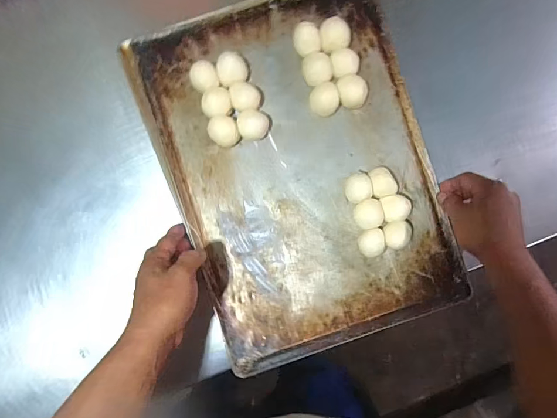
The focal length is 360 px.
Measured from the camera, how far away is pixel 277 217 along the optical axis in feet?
1.568

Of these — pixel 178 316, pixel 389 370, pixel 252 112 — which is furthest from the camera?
pixel 389 370

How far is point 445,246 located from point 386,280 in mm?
90

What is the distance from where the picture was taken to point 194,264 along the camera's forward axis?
394 millimetres

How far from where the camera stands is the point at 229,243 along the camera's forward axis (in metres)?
0.474

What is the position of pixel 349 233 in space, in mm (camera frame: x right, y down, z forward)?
(95, 33, 475)

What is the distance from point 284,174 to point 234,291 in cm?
16.4

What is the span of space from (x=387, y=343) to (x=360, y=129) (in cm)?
97.9

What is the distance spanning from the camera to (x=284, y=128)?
48.2 cm

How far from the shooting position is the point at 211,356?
0.480 metres

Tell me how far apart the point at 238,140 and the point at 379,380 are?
1065 millimetres

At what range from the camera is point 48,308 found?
0.486m

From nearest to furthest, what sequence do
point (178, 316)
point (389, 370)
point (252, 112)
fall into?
1. point (178, 316)
2. point (252, 112)
3. point (389, 370)

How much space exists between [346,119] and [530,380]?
36.3 centimetres

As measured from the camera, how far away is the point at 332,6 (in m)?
0.483

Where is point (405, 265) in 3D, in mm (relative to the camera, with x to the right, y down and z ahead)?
(169, 75, 467)

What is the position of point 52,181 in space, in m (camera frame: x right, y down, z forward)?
(-0.284, -0.034, 0.490)

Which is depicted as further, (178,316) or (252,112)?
(252,112)

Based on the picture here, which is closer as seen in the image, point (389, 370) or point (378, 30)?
point (378, 30)

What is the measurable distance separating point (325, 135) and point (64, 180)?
33.7 centimetres

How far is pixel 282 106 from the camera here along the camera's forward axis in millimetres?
482

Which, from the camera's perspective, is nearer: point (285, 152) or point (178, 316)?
point (178, 316)

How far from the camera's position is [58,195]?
487 millimetres
